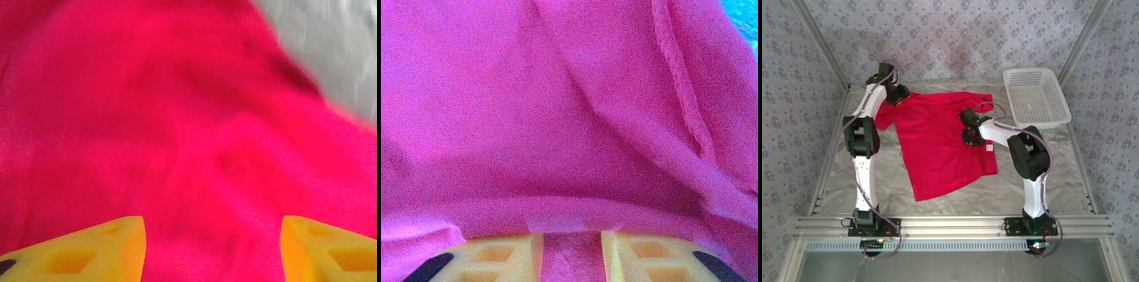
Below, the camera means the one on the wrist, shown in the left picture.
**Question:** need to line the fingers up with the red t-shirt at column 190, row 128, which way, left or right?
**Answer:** Left

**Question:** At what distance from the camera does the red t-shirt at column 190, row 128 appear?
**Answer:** 180 mm

